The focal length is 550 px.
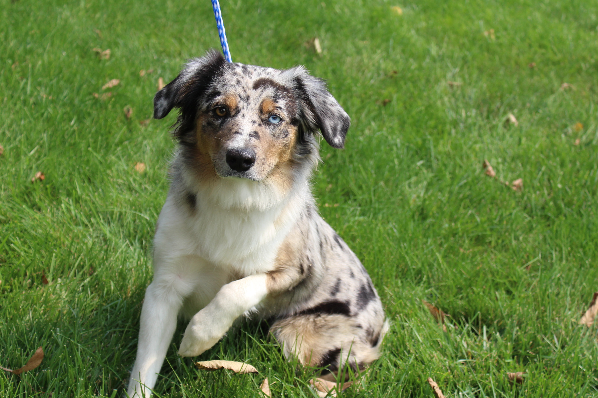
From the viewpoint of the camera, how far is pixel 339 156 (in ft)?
14.7

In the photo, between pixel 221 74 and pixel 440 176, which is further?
pixel 440 176

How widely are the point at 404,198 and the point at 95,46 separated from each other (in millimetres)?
3476

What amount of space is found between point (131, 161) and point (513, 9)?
19.6ft

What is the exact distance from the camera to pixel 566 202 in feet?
14.1

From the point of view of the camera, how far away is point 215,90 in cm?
258

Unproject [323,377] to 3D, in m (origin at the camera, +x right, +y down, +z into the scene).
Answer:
(0.12, 0.90, 2.77)

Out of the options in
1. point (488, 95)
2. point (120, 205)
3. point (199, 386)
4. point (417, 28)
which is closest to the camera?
point (199, 386)

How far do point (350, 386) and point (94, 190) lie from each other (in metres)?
2.25

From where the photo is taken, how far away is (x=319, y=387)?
2.67 metres

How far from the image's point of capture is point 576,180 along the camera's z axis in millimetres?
4444

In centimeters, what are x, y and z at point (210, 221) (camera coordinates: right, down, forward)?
(-41, 10, 258)

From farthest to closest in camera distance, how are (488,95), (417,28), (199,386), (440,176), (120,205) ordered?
(417,28) → (488,95) → (440,176) → (120,205) → (199,386)

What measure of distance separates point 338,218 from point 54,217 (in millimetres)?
1848

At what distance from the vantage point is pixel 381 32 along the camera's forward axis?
646 centimetres

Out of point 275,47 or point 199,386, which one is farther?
point 275,47

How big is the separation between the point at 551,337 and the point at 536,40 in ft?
16.3

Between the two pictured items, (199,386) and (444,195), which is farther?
(444,195)

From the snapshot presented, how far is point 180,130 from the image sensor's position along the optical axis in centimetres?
273

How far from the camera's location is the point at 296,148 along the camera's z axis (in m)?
2.74

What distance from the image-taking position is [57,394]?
245cm

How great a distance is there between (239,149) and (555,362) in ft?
6.57

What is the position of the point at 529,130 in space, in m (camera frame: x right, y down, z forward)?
(2.16, -0.64, 5.11)
